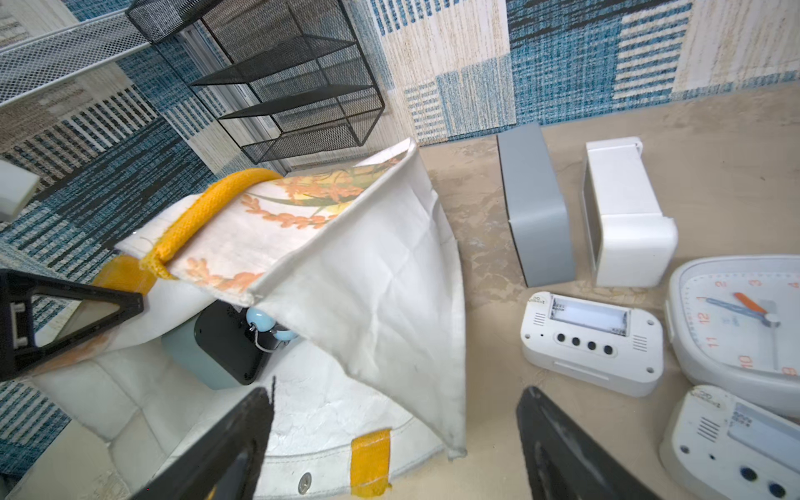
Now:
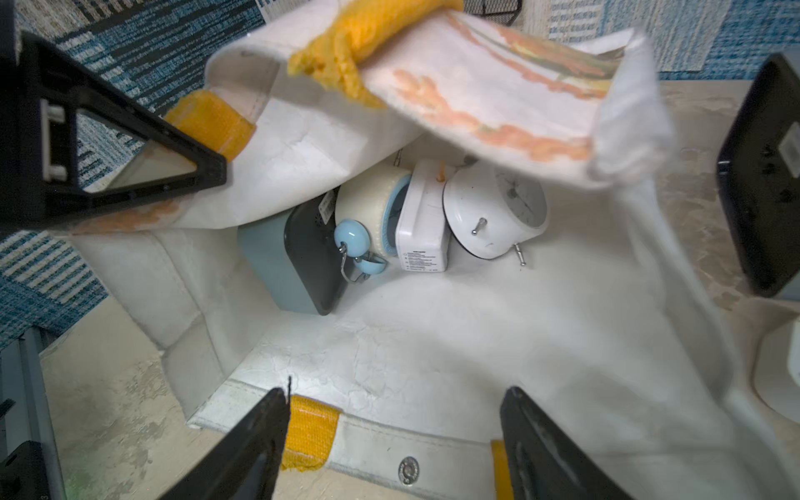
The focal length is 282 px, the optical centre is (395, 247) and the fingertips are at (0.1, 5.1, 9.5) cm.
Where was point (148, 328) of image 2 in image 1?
[95, 428]
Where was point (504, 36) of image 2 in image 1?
[288, 191]
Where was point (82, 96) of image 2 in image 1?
[35, 290]
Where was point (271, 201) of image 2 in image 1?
[178, 314]
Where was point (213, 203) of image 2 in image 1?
[135, 327]
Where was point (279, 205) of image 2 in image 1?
[186, 315]
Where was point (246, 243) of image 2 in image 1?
[171, 346]
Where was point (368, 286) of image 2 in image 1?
[286, 350]
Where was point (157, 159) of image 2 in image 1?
[89, 310]
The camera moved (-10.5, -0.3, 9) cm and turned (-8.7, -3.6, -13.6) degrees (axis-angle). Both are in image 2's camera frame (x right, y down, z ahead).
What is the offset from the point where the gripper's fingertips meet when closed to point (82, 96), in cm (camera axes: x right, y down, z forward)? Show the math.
Same point in image 1: (35, 290)
Lens distortion: small, but non-square pixels can throw off triangulation
Depth by eye ≈ 10.8 cm
Right of the camera ≈ -12.1 cm
Down from the camera ≈ -5.4 cm
Offset = (right, down, depth) − fingertips = (-12.1, -5.4, 10.8) − (0.1, 5.1, 9.5) = (-12.2, -10.5, 1.3) cm
Between the fingers? no
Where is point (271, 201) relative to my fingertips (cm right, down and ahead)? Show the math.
Same point in image 1: (178, 314)
Lens distortion: small
Without the rotation = (178, 314) rotated by (8.7, 3.6, 13.6) degrees = (203, 221)
Shift in x = 203 − 271 = -68 px
Pixels from centre = 203 − 395 = -192 px
Depth = (focal length × move right − pixels from centre × move ahead) / shift = (282 × (-10.5) − (-192) × 9) / (-68) = (-2961 − (-1728)) / (-68) = -1233 / (-68) = 18.1 cm
Right of the camera ≈ -8.0 cm
Down from the camera ≈ -2.8 cm
Offset = (right, down, depth) − fingertips = (-8.0, -2.8, 18.1) − (0.1, 5.1, 9.5) = (-8.1, -7.9, 8.6) cm
Between the fingers? no
